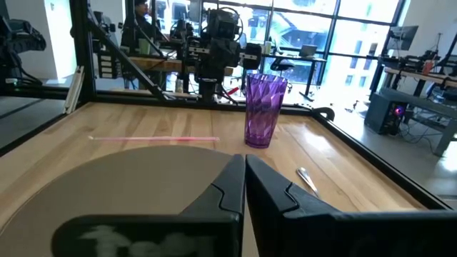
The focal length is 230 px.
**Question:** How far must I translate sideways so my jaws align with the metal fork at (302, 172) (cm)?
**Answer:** 13.6 cm to the right

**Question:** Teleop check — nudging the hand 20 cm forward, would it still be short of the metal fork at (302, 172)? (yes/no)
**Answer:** yes

